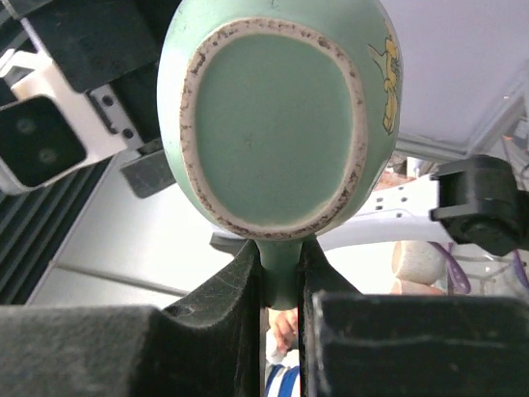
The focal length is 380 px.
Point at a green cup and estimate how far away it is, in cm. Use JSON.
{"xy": [279, 86], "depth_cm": 8.2}
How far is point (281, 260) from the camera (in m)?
0.11
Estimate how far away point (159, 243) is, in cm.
274.1
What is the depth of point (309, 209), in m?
0.09
